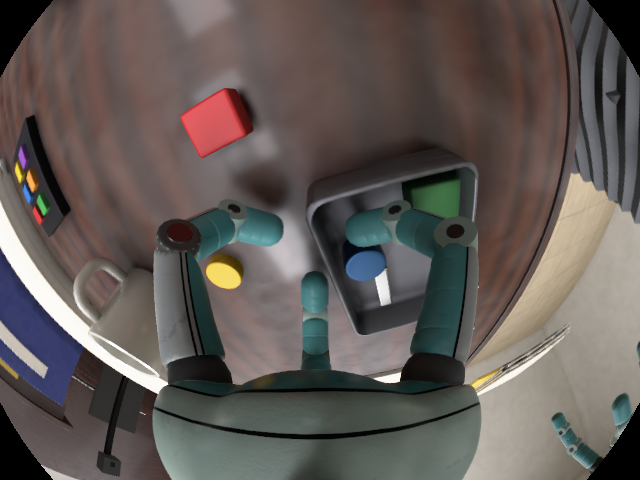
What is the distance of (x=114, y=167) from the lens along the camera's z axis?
97 millimetres

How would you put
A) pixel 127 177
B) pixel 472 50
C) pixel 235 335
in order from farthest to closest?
1. pixel 235 335
2. pixel 127 177
3. pixel 472 50

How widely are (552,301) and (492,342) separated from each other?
4.697ft

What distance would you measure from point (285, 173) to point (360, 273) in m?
0.074

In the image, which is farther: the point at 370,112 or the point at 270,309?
the point at 270,309

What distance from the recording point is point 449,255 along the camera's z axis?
63 millimetres

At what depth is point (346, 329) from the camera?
0.213 m

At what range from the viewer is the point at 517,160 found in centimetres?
10.4

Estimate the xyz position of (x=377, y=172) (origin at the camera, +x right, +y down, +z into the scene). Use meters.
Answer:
(0.027, -0.032, 0.095)

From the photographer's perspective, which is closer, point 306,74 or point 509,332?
point 306,74

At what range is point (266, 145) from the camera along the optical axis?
0.103 meters

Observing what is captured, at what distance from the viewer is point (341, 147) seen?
0.106m

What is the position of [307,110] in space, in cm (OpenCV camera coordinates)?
(-0.6, -6.4, 9.4)

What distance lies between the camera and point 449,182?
97 mm

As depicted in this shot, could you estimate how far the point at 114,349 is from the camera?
123 mm

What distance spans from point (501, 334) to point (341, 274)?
3953 mm

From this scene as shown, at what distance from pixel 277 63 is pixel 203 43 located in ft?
0.142

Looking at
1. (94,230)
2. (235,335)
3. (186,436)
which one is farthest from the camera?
(235,335)

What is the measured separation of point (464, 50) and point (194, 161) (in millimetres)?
168

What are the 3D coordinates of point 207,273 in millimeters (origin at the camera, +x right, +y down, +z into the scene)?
(-83, 25, 144)

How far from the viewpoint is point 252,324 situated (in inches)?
8.03

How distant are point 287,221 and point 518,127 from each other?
17.6cm

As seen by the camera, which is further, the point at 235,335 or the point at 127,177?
the point at 235,335
